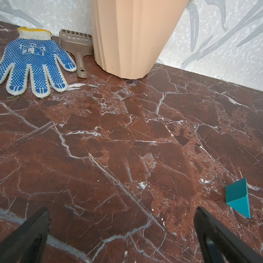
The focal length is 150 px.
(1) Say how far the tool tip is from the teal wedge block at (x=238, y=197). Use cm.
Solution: About 21.6 centimetres
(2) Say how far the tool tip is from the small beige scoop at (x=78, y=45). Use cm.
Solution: About 38.1 centimetres
